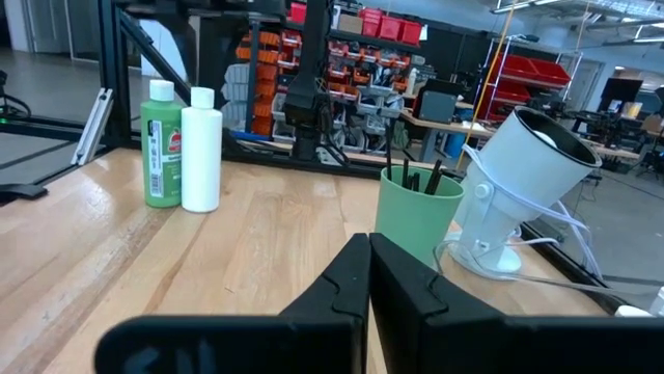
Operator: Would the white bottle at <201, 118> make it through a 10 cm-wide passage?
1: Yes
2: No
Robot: 1
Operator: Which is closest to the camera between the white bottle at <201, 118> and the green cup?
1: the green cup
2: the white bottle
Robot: 1
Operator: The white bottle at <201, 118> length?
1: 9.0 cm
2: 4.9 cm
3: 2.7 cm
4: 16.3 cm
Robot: 4
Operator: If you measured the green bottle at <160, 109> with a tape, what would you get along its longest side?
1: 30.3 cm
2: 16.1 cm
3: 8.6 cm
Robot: 2
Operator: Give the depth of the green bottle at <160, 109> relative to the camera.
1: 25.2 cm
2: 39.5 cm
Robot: 2
